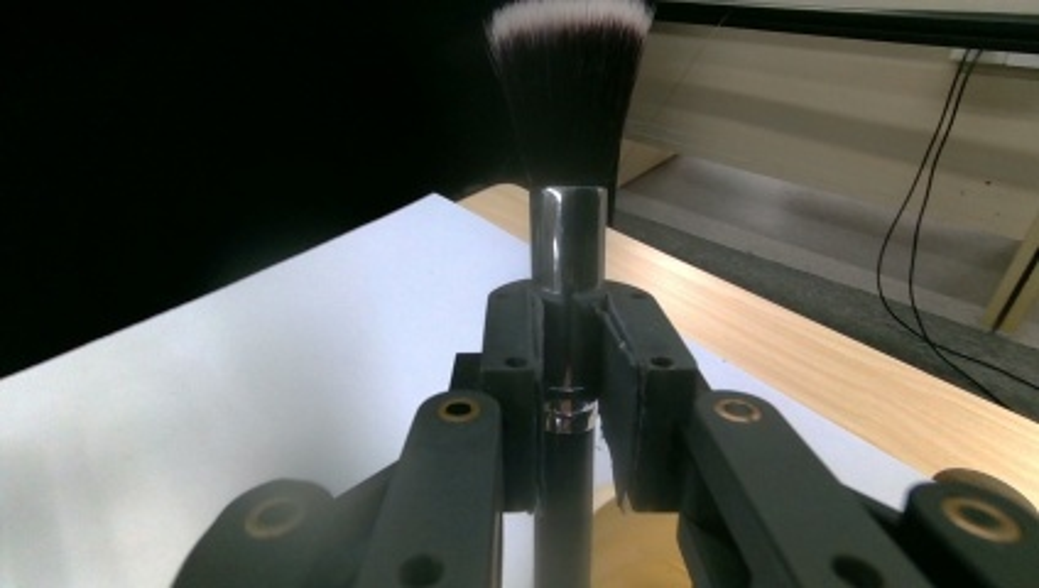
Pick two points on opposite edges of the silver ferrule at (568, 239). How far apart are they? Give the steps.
Real span ≈ 1.7 cm
Endpoints: (568, 187), (568, 295)
Span in the image = 295 − 187 = 108 px
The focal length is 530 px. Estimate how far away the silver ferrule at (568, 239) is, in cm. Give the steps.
Depth = focal length × real span / span in the image = 530 × 1.7 / 108 = 8.3 cm
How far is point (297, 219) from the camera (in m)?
0.844
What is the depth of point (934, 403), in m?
0.347
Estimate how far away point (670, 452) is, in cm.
7.6
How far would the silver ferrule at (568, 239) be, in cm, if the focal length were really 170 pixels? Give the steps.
Depth = focal length × real span / span in the image = 170 × 1.7 / 108 = 2.7 cm
